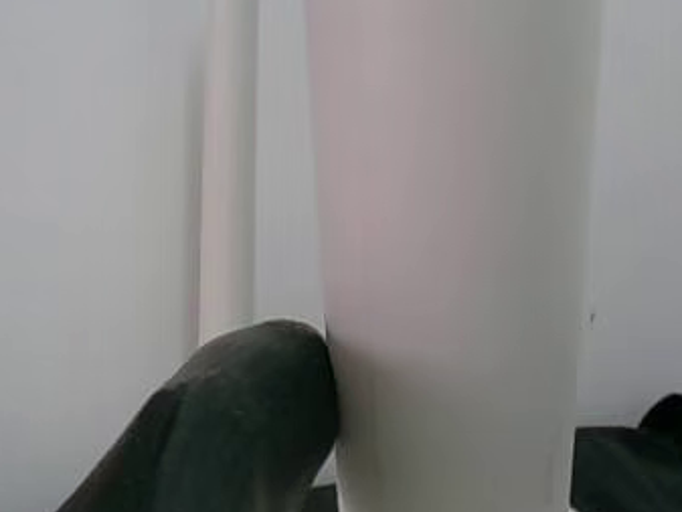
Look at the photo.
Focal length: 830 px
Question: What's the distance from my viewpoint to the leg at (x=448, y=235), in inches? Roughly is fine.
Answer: 3

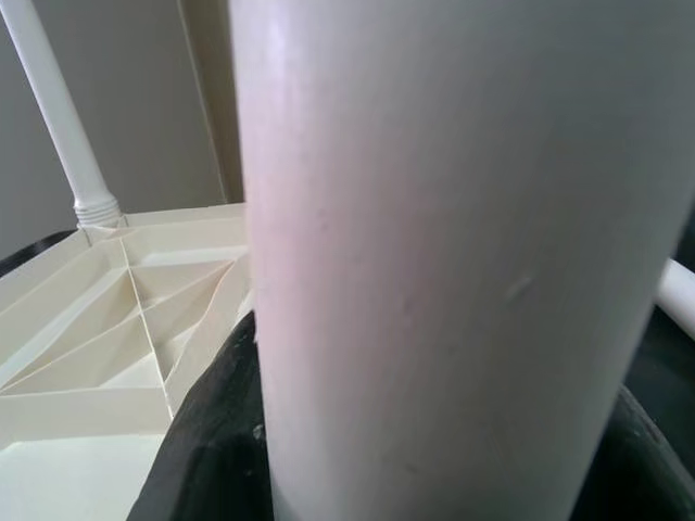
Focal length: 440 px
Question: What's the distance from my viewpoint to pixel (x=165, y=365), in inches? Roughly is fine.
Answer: 11

